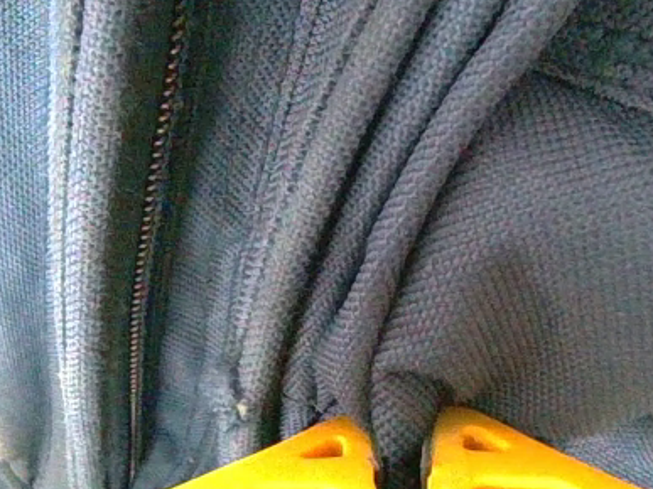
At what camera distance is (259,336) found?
0.293ft

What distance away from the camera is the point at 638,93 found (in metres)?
0.069

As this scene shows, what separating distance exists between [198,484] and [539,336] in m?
0.045

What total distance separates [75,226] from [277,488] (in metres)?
0.043

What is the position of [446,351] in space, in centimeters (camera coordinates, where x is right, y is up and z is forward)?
(1.5, -1.3, 8.3)

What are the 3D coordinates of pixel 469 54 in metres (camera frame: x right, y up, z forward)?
(0.015, 0.020, 0.068)

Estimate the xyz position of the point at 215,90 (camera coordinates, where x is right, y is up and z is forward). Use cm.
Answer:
(-1.4, 1.9, 8.4)

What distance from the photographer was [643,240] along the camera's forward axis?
73 millimetres

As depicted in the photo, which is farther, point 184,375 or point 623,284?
point 184,375

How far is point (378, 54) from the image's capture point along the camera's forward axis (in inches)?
2.71

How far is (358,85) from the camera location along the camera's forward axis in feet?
0.232

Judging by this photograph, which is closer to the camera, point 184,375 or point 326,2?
point 326,2

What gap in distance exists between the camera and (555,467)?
0.072 m

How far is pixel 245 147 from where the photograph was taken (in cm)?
8.5

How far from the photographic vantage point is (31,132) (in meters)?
0.103

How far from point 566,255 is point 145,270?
0.059 meters

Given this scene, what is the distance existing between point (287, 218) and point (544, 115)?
0.032 metres

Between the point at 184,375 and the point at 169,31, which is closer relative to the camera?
the point at 169,31

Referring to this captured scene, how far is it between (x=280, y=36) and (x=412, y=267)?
0.031m

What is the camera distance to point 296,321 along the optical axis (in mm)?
88
